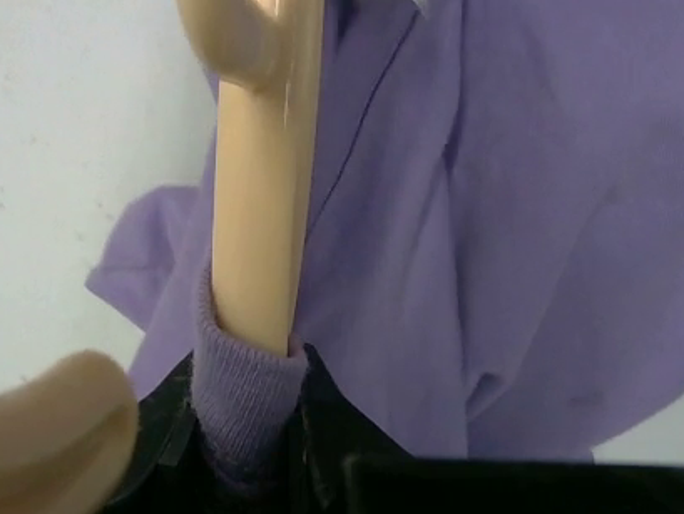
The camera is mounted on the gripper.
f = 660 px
> depth of the ribbed collar located at 239,387
Answer in cm.
9.3
> depth of pixel 54,297
Answer in cm.
29.2
> depth of pixel 514,66
Answer in cm.
20.4
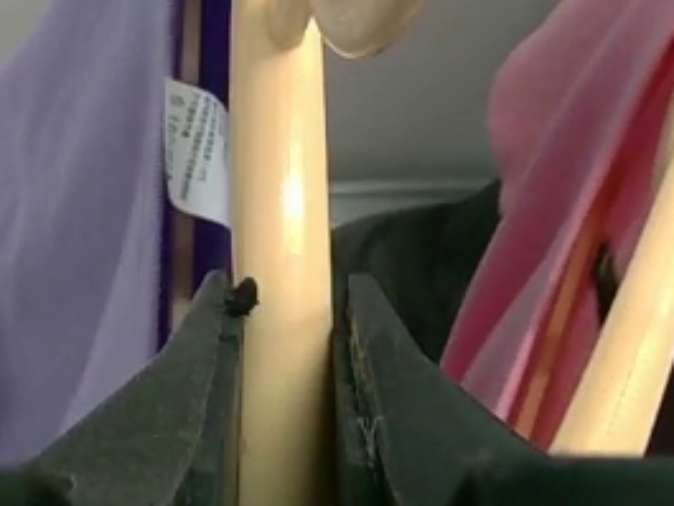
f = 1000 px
> depth of pixel 418,476
Answer in cm.
7.9
> depth of pixel 222,492
Answer in cm.
9.2
> depth of pixel 120,430
Answer in cm.
8.9
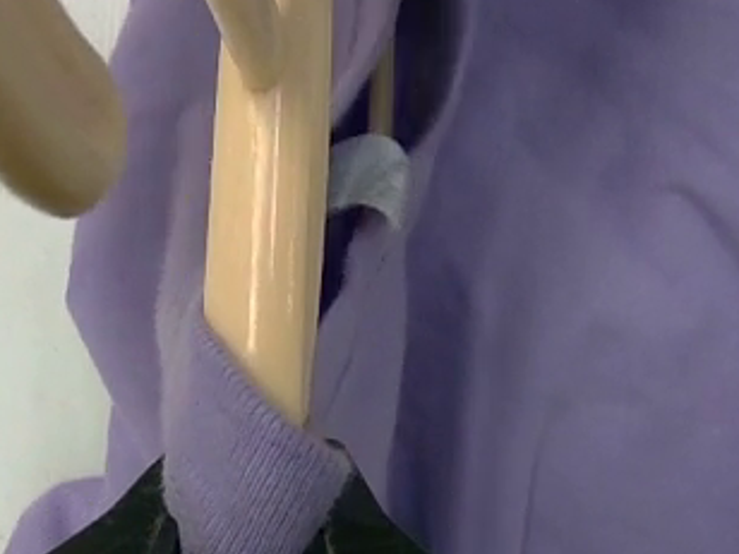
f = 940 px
> depth of pixel 610,291
Answer in cm.
23.8
> depth of the ribbed collar located at 253,468
Answer in cm.
9.6
> depth of pixel 649,233
Answer in cm.
23.9
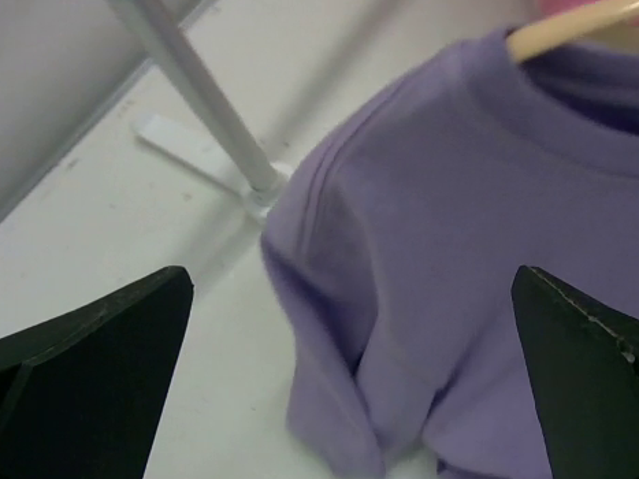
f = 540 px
> depth of pixel 171,326
Answer in cm.
14.3
> depth of pixel 437,97
Answer in cm.
19.7
> depth of pixel 256,375
Answer in cm.
44.0
